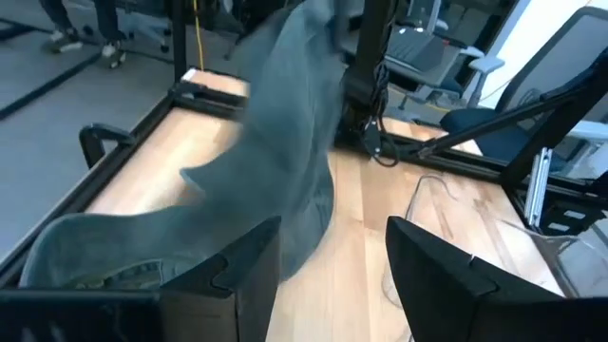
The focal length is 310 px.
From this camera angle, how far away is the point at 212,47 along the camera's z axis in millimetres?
2622

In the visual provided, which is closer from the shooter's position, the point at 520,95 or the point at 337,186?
the point at 337,186

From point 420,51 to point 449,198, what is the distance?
0.621 meters

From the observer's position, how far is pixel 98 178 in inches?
16.51

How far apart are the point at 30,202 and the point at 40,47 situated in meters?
1.481

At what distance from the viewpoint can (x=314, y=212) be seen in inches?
17.98

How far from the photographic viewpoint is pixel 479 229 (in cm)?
54.9

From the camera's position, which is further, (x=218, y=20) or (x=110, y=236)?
(x=218, y=20)

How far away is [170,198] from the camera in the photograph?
43.8cm

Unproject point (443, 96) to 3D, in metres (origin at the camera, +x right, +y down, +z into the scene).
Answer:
(0.850, -0.483, 1.906)

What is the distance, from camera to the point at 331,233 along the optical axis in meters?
0.464

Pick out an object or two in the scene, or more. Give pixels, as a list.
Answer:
- cloth [295, 123]

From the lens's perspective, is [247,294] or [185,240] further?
[185,240]

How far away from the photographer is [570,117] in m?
0.561

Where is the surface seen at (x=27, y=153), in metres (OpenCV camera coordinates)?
(-1.366, -0.101, 1.485)

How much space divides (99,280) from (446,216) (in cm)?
52.8

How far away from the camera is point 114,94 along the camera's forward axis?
1.967 metres

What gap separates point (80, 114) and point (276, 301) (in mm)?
1966
